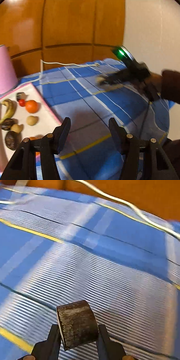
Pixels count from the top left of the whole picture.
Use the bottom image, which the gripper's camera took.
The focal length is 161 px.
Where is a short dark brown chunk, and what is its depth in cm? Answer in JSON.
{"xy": [77, 326], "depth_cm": 10.3}
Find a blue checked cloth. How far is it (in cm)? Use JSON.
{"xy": [107, 274], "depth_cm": 20.3}
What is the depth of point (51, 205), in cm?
31.2
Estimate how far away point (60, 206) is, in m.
0.311
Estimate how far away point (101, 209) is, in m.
0.309
